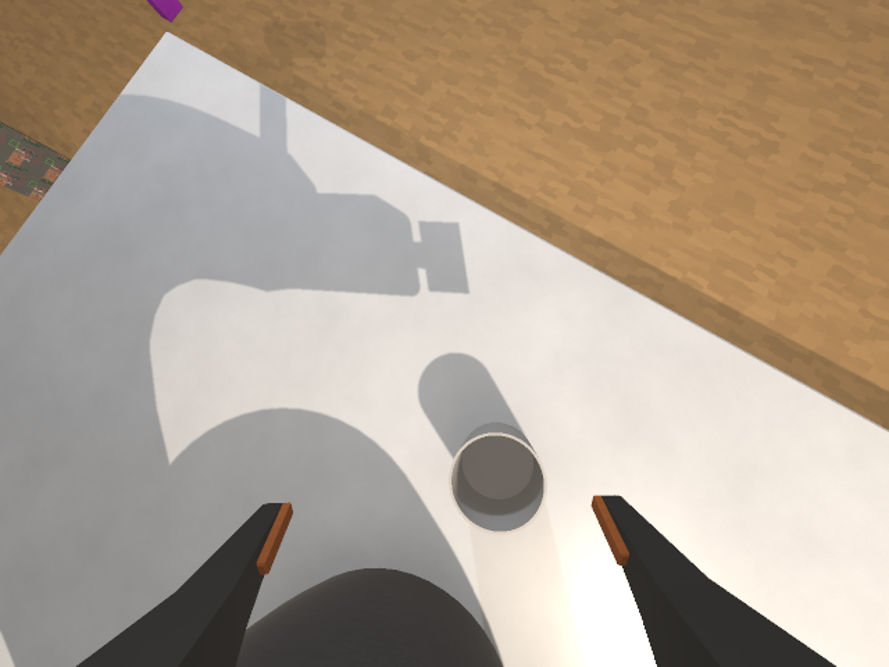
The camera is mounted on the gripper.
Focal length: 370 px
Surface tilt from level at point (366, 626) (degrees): 87
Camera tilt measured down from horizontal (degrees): 78
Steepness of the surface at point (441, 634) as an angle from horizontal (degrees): 84
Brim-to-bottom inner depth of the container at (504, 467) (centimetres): 5.7
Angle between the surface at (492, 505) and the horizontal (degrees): 89
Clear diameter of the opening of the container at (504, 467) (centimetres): 4.8
